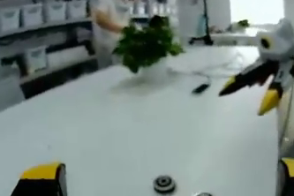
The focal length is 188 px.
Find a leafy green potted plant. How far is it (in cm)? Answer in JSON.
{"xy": [147, 45], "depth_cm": 88.4}
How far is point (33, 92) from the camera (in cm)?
210.5
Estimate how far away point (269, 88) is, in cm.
30.5
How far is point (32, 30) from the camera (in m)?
1.706
